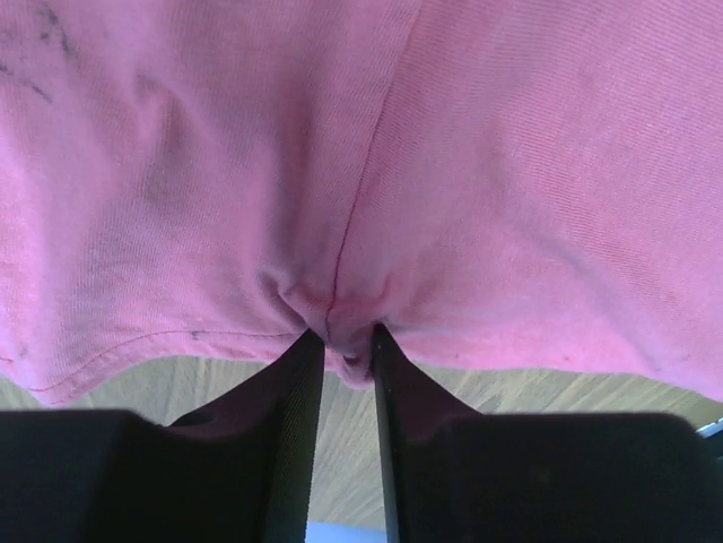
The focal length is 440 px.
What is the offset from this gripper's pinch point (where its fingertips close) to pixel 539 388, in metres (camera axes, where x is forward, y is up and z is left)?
(0.027, -0.028, -0.076)

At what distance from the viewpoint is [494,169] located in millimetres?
103

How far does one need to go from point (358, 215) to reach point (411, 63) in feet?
0.13

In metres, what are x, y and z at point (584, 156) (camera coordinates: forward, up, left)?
(0.101, 0.028, -0.050)

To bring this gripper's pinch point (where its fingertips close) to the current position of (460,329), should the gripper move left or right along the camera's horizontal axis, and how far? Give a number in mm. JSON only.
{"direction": "right", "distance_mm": 37}

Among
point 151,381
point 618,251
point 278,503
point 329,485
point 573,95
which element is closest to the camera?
point 278,503

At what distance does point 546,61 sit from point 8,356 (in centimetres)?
17.3

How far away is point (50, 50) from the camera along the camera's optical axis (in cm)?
8.3

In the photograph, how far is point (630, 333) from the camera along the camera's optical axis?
14.3 cm

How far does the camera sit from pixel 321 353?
129 mm

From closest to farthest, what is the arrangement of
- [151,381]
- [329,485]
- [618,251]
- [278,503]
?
[278,503] → [618,251] → [151,381] → [329,485]

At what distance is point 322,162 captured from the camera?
0.338ft

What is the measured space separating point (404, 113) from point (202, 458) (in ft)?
0.25

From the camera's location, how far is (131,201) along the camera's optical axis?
10.7 centimetres

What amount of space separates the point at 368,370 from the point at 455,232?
6.5 centimetres

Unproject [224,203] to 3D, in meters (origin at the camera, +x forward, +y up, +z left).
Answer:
(0.110, 0.019, 0.035)

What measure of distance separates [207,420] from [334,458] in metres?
0.17

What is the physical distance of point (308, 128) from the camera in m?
0.10

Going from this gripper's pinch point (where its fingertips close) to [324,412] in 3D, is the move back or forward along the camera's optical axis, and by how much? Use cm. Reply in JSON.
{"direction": "forward", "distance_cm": 4.3}

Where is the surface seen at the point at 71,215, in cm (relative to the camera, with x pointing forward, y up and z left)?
(10.8, 1.5, 7.2)

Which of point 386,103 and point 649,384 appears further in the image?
point 649,384

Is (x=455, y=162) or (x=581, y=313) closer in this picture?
(x=455, y=162)

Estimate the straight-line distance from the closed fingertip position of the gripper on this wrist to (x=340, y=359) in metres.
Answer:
0.01

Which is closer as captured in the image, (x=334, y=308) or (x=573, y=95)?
(x=573, y=95)

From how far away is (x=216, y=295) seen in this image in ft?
0.43

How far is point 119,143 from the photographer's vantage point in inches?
3.80

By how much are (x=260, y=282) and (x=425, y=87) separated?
69 millimetres
